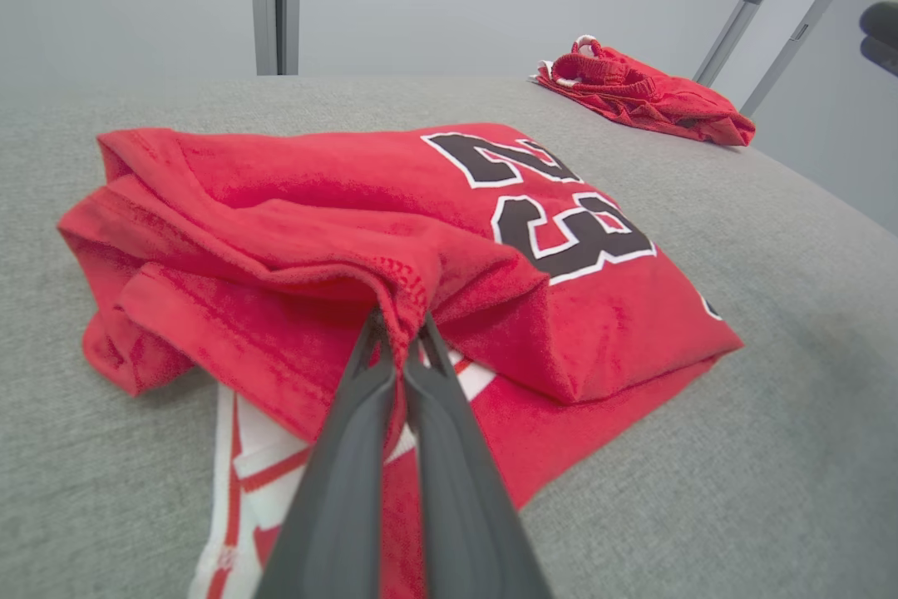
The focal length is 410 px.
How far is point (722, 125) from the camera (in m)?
0.385
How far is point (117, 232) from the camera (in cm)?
12.8
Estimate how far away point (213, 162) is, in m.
0.144
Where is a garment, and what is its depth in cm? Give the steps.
Location: (648, 101)
Opposite edges: (557, 59), (748, 143)
Apparent size = sqrt((748 - 557)^2 + (143 - 59)^2) = 209 px
Physical size ≈ 20.6 cm
Depth = focal length * physical size / apparent size = 410 * 20.6 / 209 = 40.4 cm
